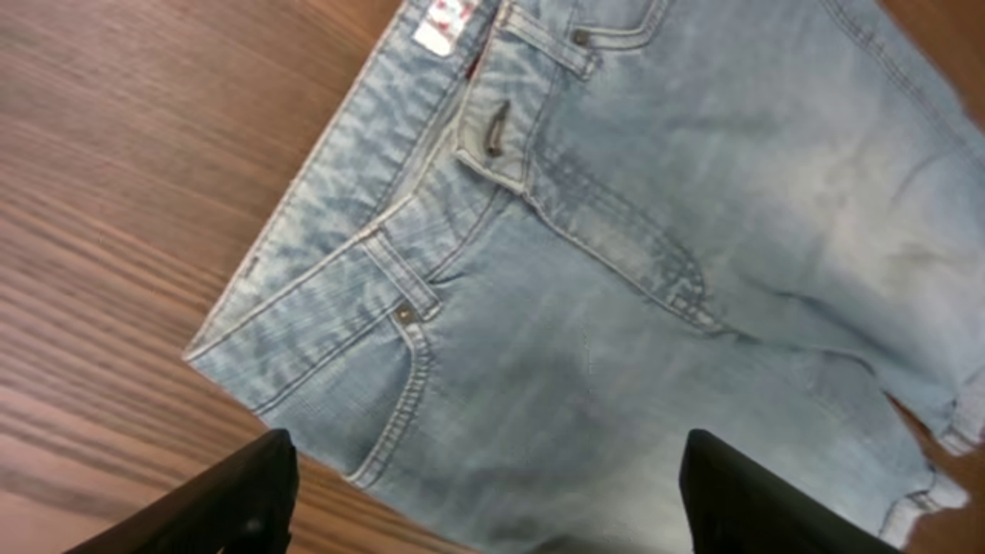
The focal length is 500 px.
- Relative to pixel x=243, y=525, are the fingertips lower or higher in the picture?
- Higher
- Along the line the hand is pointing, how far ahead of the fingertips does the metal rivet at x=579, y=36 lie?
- 22.2 centimeters
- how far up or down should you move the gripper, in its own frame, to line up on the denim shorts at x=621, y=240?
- 3.5 centimeters down
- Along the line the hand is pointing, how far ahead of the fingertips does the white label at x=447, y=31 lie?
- 19.8 centimeters
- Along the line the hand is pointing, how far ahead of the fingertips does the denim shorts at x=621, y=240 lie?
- 19.8 centimeters
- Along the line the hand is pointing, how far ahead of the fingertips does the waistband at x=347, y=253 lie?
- 15.1 centimeters
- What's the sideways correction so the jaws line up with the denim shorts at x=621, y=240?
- 7.4 centimeters to the right
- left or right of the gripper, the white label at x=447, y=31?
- Left
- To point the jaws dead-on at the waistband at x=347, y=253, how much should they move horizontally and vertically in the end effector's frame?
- 7.0 centimeters to the left, then 2.3 centimeters down
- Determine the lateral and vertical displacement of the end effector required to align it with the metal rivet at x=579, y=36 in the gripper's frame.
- 4.6 centimeters to the right, then 7.1 centimeters up
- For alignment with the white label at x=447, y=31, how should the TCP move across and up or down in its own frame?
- 2.2 centimeters to the left, then 7.3 centimeters up
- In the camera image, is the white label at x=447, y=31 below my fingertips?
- No
